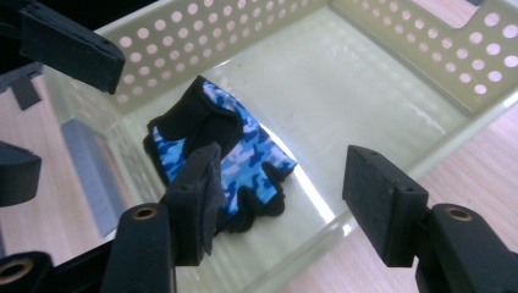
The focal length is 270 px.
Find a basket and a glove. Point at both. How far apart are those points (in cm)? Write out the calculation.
Basket: pixel (350, 71), depth ≈ 26.0 cm
Glove: pixel (208, 119), depth ≈ 21.6 cm
Gap across the image ≈ 14.0 cm
Depth gap = 26.0 − 21.6 = 4.4 cm
Straight-line distance = √(gap across the image² + depth gap²) = √(14.0² + 4.4²) = 14.7 cm
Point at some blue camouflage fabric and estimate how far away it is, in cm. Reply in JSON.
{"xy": [255, 150], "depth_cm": 20.3}
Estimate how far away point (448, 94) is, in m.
0.241
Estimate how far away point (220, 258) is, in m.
0.196
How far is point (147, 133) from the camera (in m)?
0.246
